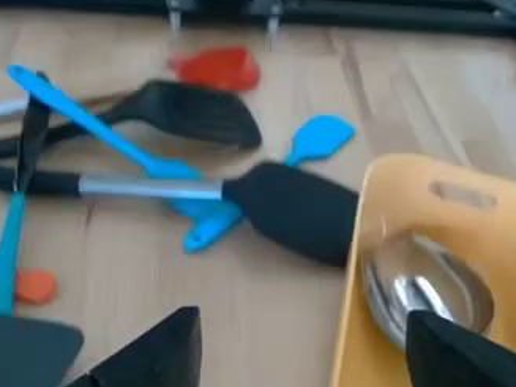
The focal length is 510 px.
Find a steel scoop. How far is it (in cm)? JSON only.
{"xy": [430, 299], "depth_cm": 32.2}
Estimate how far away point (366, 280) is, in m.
0.345
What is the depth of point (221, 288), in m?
0.352
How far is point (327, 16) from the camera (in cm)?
57.9
